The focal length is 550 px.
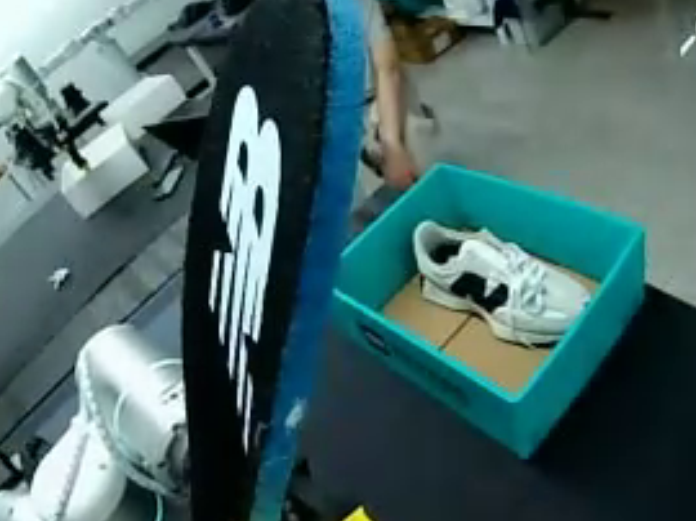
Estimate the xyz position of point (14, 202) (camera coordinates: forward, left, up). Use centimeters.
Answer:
(368.8, 259.9, 53.5)

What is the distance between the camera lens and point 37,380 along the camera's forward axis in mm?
1194

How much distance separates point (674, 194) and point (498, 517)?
5.961 ft

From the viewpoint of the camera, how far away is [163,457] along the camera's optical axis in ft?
1.266

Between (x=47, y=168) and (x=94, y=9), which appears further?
(x=94, y=9)

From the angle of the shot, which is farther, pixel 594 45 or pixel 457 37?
pixel 457 37

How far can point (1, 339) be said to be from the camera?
146.2 cm

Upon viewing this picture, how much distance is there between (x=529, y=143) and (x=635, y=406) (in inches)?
80.60

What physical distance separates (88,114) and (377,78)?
2.570 meters

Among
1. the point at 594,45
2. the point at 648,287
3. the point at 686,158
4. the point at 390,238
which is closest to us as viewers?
the point at 648,287

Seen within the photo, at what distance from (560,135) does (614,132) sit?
269mm

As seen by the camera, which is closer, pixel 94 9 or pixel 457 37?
pixel 457 37

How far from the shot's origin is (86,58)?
370.6 centimetres

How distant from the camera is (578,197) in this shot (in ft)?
6.802

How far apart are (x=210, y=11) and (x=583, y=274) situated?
417.7 cm

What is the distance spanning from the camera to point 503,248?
2.422 feet

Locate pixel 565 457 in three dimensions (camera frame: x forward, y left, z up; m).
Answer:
(0.593, -0.274, -0.228)

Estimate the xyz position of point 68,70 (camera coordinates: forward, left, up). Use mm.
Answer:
(3657, 2103, 1560)

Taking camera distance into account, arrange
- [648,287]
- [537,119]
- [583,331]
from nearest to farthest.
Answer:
[583,331], [648,287], [537,119]

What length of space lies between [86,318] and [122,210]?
520 mm

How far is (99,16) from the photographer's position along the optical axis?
3.910 metres

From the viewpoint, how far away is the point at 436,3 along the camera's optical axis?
370.3 centimetres

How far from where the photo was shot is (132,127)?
2225 millimetres
